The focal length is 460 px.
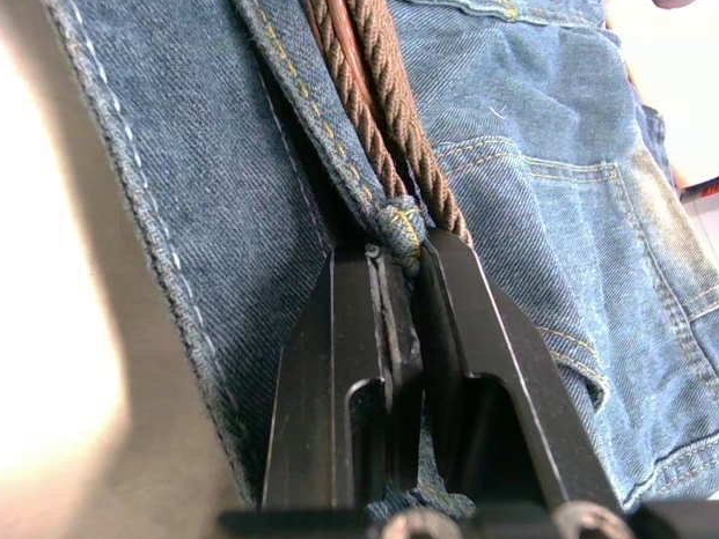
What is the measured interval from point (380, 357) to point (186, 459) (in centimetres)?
4.2

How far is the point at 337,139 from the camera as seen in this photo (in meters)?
0.09

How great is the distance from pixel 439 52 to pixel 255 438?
124 mm

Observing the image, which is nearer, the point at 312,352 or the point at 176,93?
the point at 312,352

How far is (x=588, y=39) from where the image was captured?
216 millimetres

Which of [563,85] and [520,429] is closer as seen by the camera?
[520,429]

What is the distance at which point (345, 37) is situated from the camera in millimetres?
90

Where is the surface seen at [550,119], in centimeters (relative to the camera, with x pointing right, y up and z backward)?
(7.3, 5.8, -17.4)

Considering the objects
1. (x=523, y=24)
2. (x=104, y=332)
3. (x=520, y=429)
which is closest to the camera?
(x=520, y=429)

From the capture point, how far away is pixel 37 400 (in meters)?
0.07

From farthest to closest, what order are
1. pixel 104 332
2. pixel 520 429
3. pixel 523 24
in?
pixel 523 24
pixel 104 332
pixel 520 429

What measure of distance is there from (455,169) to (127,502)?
0.325 feet

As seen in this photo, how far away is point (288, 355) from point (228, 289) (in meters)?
0.03

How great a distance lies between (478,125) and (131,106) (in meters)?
0.09

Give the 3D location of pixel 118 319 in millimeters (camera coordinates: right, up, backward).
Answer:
(-41, -9, -78)

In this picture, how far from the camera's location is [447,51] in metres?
0.14

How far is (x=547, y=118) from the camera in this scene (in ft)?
0.56

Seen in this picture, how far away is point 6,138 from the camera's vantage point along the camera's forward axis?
74 mm

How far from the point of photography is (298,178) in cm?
9.1

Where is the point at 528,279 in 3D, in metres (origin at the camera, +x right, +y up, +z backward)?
(0.040, -0.002, -0.109)

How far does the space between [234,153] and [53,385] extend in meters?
0.05

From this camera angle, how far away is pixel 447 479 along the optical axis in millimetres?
67

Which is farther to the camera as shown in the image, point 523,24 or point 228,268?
point 523,24
